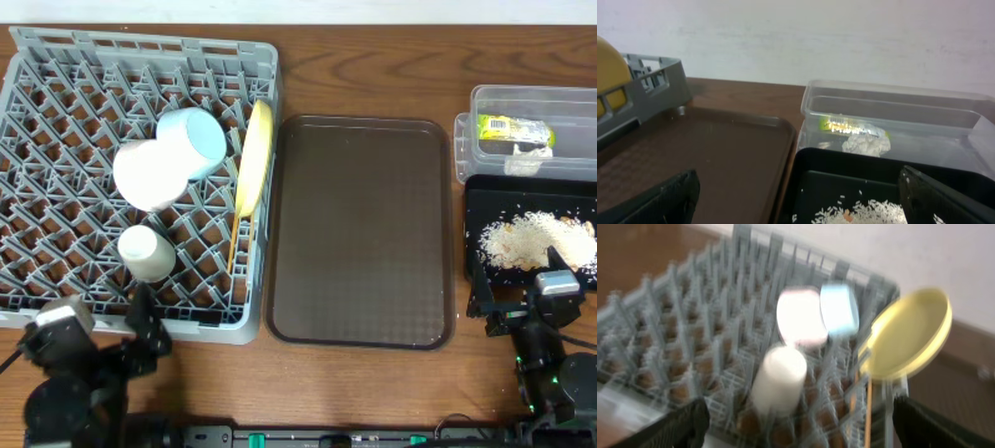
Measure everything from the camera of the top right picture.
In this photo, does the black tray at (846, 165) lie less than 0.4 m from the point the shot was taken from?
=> yes
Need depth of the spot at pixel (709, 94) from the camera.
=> It's about 0.555 m away.
